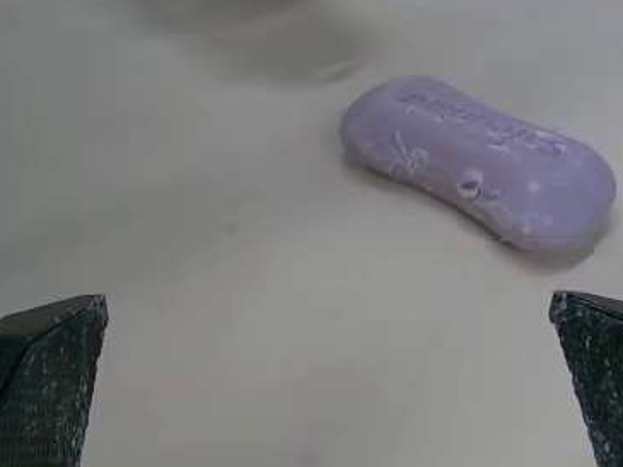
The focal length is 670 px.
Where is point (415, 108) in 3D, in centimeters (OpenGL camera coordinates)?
(3.5, 4.3, -23.4)

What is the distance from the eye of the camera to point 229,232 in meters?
0.224

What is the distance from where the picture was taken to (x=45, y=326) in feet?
0.254

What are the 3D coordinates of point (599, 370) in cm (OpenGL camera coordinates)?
(3.9, -1.9, -9.2)

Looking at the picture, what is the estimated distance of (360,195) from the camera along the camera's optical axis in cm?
24.1

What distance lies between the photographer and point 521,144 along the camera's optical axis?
21.8cm

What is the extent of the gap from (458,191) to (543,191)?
0.027 meters

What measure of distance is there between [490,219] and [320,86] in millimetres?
108

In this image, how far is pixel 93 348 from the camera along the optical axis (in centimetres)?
9.6

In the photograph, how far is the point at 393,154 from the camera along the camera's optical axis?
0.234m

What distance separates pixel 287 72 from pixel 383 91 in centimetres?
7.0

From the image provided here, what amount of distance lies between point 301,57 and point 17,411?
0.263m

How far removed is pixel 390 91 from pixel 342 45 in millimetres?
85

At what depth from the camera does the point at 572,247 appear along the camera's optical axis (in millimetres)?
224

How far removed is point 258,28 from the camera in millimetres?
326

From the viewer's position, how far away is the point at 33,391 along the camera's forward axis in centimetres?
7.0

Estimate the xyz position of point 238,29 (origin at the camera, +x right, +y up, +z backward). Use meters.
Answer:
(-0.036, 0.098, -0.324)
